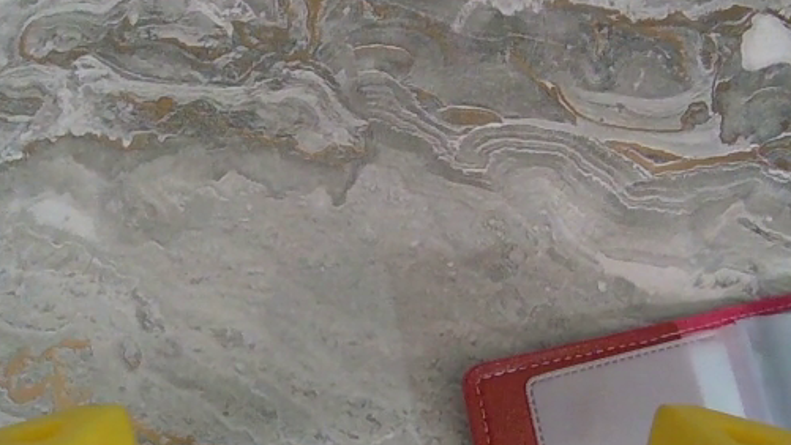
The small red stitched card holder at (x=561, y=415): nearer than 20 cm to the end effector's fingertips? (yes/no)
yes
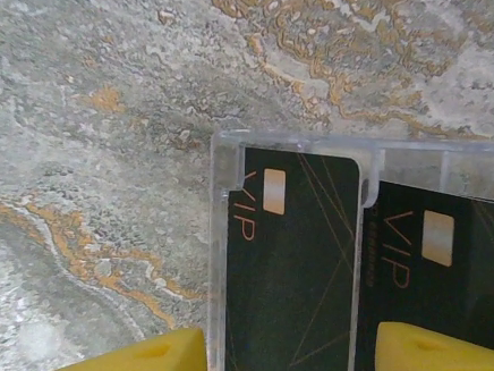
The black card at (x=294, y=212): nearer than 6.7 cm to the end effector's fingertips? (yes/no)
yes
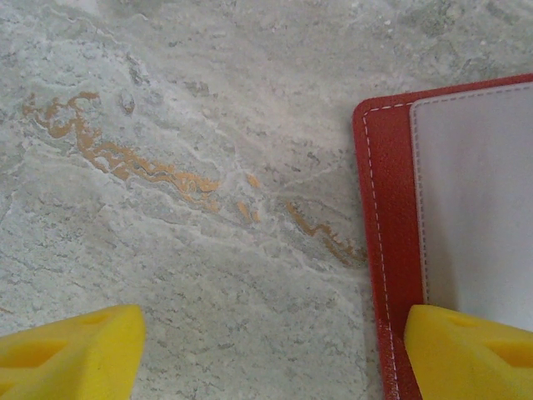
The red cover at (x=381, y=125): nearer than 8.7 cm to the end effector's fingertips? (yes/no)
yes
